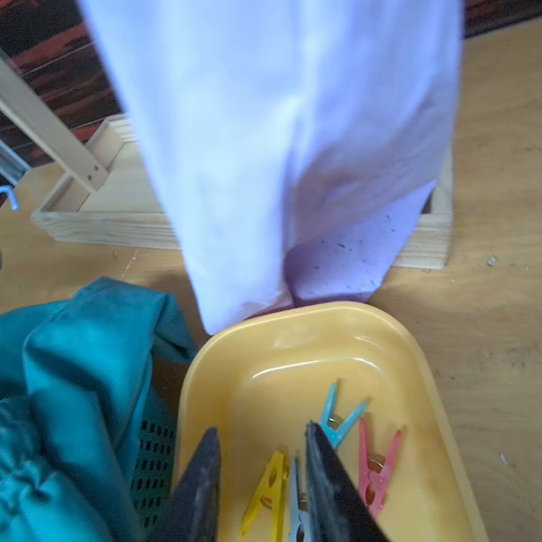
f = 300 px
Before approaching the red-pink clothespin @ [374, 478], how far must I move horizontally and vertically to be lined up? Roughly is fine. Reply in plain English. -> 8 cm to the right and 11 cm down to line up with the red-pink clothespin @ [374, 478].
Tell me whether the light blue clothespin @ [338, 433] sits left of the fingers. Write 1 for yes and 0 for no. -> 0
Please say distance from gripper finger tip until the yellow tray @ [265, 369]. Roughly is fine. Tell me briefly. -> Roughly 17 cm.
